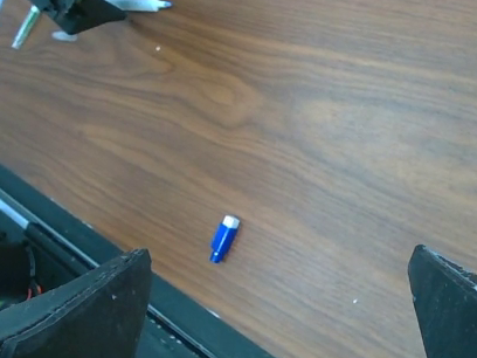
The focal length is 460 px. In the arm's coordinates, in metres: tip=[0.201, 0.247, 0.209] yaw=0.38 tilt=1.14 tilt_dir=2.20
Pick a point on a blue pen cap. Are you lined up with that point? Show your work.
Blue pen cap: pixel (230, 224)
Going straight down, the gripper lands at: (413, 276)
Error right in the picture ≈ -0.142 m
Error up in the picture ≈ 0.045 m
Picture right, in the arm's axes = (cos(yaw), sin(yaw)) = (cos(0.38), sin(0.38)) = (0.929, 0.371)
Picture up, in the arm's axes = (-sin(yaw), cos(yaw)) = (-0.371, 0.929)
Move = error right · picture right + error up · picture up = -0.142 · (0.929, 0.371) + 0.045 · (-0.371, 0.929) = (-0.149, -0.011) m
Goal = tip + move = (0.201, 0.247) + (-0.149, -0.011) = (0.052, 0.236) m
Length of the move = √((-0.149)² + (-0.011)²) = 0.149 m
Lined up (within 0.02 m)? 0.149 ≥ 0.02, so no
